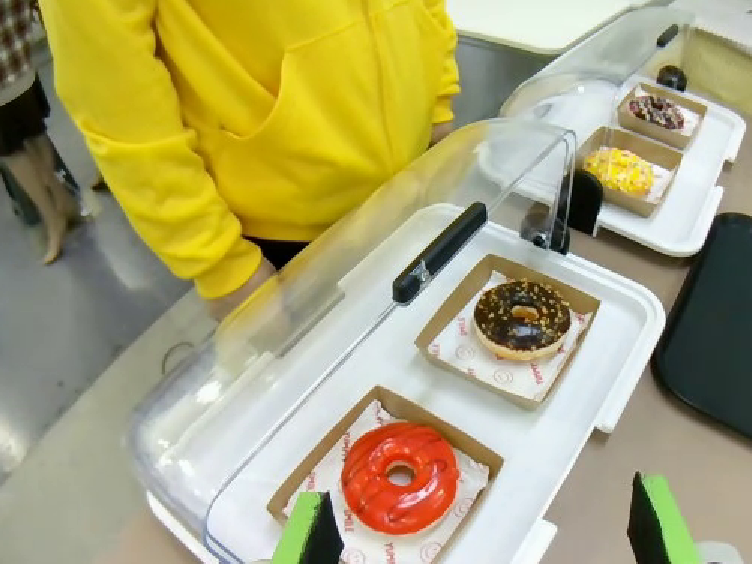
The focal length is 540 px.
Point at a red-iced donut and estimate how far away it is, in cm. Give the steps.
Pixel: (392, 507)
Opposite edges: (343, 492), (455, 464)
Size in the image = √((455 − 343)² + (492 − 464)²) = 115 px
Real size ≈ 8.9 cm
Depth = focal length × real size / size in the image = 540 × 8.9 / 115 = 41.8 cm
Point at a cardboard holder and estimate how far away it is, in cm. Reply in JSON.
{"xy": [583, 302], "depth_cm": 53.9}
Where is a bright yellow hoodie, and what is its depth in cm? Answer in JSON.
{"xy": [242, 98], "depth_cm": 47.3}
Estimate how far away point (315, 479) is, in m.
0.422
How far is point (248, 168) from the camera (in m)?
0.527
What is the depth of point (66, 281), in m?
1.918
